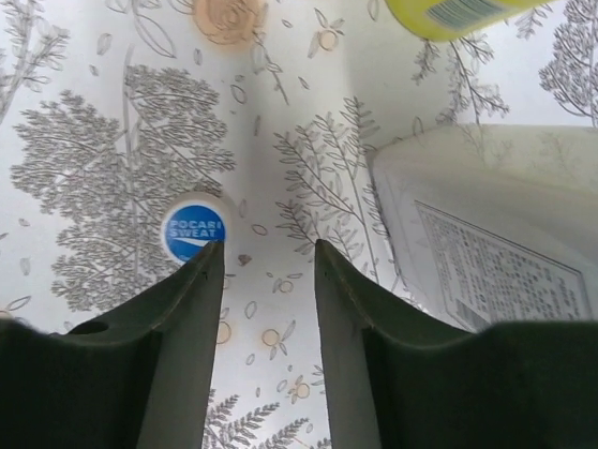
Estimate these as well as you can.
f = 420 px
1. Measure how far the white bottle at (499, 212) is from the gripper's fingertips. Roughly is fine.
Around 8 centimeters to the white bottle at (499, 212).
